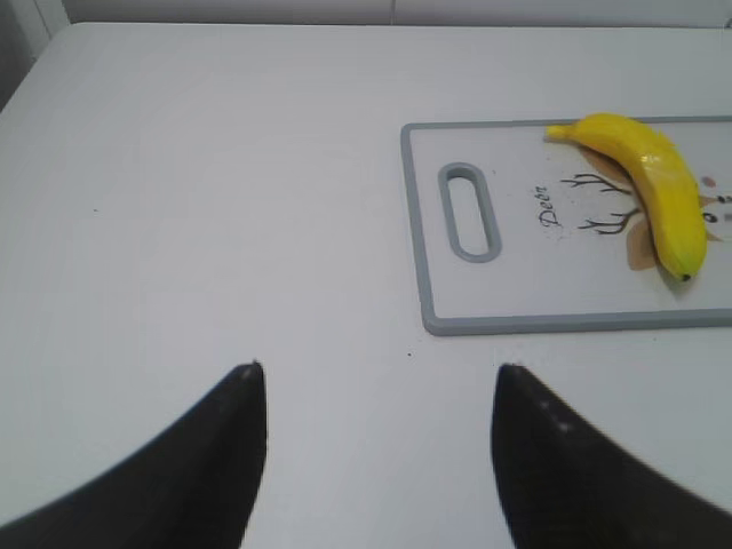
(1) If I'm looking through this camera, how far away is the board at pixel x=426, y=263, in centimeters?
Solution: 42.8
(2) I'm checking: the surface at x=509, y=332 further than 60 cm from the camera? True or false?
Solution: False.
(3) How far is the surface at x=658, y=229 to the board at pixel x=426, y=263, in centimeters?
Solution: 17.3
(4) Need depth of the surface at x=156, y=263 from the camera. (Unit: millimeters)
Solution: 429
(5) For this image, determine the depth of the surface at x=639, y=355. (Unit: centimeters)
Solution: 38.4
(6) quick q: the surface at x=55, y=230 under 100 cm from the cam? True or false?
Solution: True.
